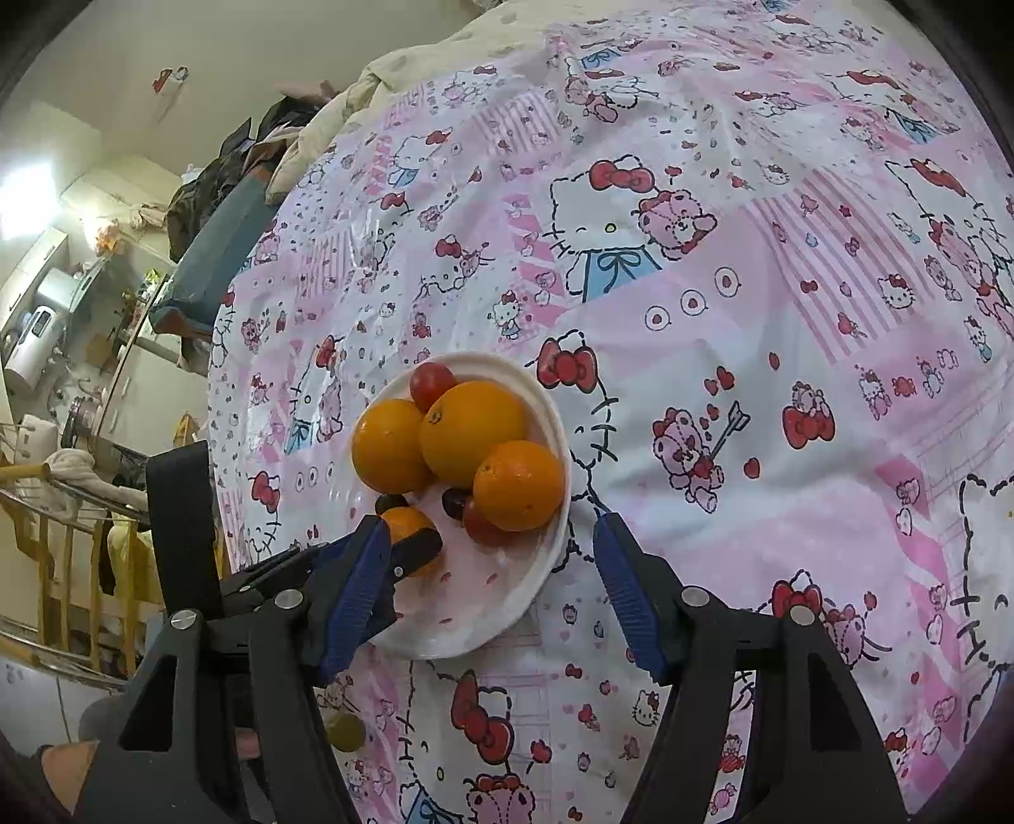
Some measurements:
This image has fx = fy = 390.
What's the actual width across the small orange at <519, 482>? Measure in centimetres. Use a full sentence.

Side to side, the width of the small orange at <519, 482> is about 4.2 centimetres.

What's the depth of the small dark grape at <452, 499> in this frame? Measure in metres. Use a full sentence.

The z-distance from the camera to the small dark grape at <452, 499> is 0.229 metres.

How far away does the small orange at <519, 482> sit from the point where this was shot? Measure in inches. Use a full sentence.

The small orange at <519, 482> appears at a camera distance of 6.6 inches.

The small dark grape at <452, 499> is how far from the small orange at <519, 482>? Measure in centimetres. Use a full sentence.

The distance separating the small orange at <519, 482> and the small dark grape at <452, 499> is roughly 7.2 centimetres.

